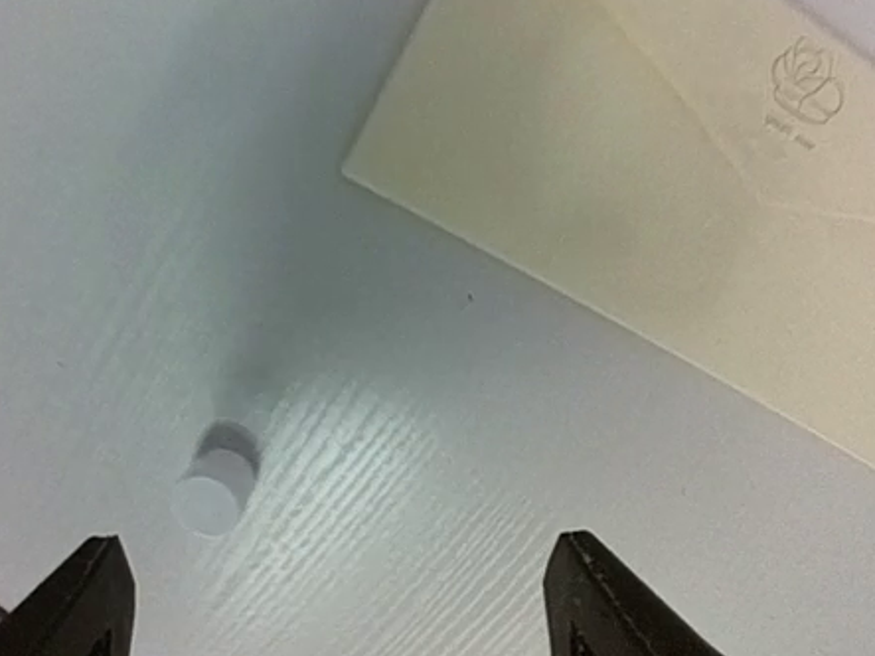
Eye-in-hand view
Prompt: To slide the small white cap seen at (216, 479) away from the pale cream envelope seen at (674, 149), which way should I push it, left or right, from the camera's view?
A: right B: left
Response: B

Prompt: Which would survive longer if the image were gradually cropped from the right: the small white cap seen at (216, 479) or the pale cream envelope seen at (674, 149)?
A: the pale cream envelope B: the small white cap
Response: B

